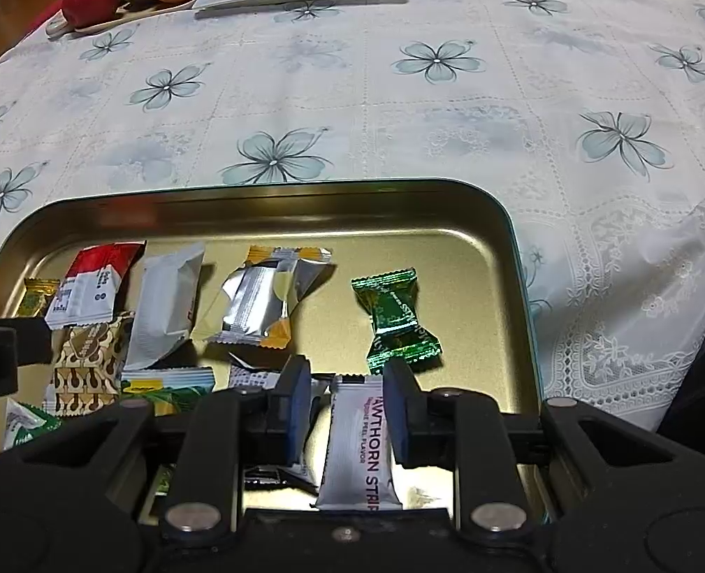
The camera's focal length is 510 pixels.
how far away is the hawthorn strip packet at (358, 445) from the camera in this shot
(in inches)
Close to 8.1 in.
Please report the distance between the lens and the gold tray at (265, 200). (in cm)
Maybe 29.6 cm.
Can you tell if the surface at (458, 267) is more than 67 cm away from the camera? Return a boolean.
False
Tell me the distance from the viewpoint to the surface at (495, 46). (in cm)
The surface at (495, 46) sits about 43.4 cm away.
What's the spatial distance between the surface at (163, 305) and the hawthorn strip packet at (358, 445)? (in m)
0.124 m or so.
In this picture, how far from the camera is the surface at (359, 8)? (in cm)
The depth is 50.9 cm.
